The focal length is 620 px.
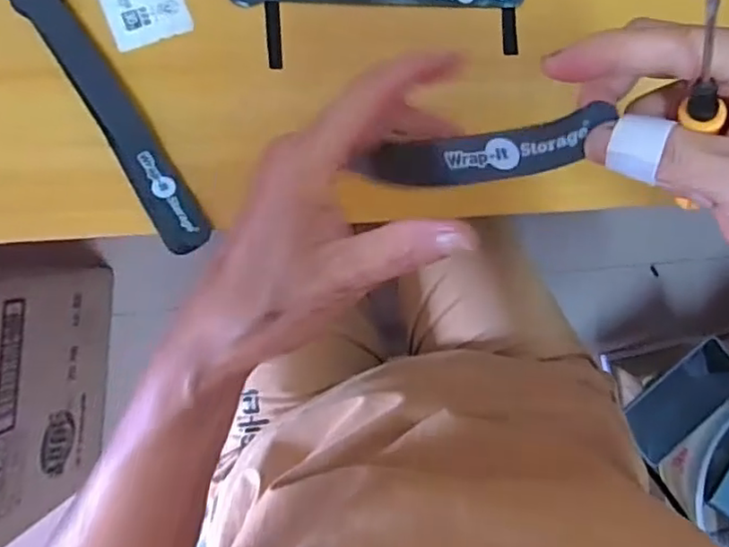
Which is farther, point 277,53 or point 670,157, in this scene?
point 277,53

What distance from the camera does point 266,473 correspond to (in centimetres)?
43.0

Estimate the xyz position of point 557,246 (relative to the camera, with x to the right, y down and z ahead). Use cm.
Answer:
(30.8, -4.5, 93.6)

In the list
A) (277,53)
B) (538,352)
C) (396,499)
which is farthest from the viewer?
(538,352)

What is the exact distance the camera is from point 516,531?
0.886 ft

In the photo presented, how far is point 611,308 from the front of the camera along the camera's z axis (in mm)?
943

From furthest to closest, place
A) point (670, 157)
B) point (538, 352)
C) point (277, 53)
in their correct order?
1. point (538, 352)
2. point (277, 53)
3. point (670, 157)

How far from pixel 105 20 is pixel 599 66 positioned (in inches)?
13.75

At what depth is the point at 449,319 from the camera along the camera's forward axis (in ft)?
1.70

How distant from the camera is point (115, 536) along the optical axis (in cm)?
28.8

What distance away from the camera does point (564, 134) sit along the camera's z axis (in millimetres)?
202

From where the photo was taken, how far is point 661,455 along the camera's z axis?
0.78 m

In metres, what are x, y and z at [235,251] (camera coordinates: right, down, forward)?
(-0.043, -0.010, 0.236)

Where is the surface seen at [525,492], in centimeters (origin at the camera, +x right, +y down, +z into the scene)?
(7.8, 10.1, 29.3)

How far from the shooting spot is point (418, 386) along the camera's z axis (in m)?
0.44

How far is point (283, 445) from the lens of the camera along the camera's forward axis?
0.44 metres

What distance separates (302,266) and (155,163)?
0.22m

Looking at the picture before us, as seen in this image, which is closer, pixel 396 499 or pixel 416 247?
pixel 416 247

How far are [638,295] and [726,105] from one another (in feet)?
2.63

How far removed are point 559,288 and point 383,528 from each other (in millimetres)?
737

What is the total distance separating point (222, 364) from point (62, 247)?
814 millimetres

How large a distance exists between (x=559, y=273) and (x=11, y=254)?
2.551 feet
